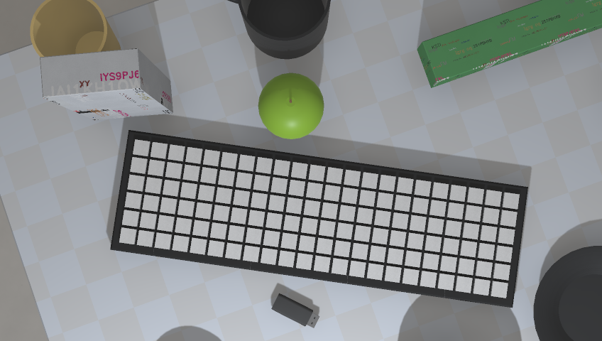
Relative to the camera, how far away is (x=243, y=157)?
835mm

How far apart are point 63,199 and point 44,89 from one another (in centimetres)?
20.0

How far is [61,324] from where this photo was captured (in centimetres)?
84.3

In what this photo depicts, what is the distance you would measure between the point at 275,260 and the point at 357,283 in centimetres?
9.0

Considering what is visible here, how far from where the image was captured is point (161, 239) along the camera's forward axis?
0.831 meters

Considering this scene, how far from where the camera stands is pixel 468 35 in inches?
32.19

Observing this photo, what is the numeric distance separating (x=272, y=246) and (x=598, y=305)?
0.357 metres

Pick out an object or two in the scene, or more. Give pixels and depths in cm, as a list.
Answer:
- keyboard (319, 218): 83.4 cm
- plug (294, 311): 83.4 cm

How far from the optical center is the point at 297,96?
31.16 inches

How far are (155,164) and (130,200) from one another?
46mm

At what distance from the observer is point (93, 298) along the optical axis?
84.4 centimetres

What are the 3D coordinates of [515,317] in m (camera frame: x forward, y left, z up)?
(0.842, -0.232, -0.158)

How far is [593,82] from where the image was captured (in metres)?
0.855

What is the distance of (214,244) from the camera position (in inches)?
32.68

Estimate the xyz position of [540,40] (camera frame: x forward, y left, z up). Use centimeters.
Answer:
(81.7, -25.1, 13.6)
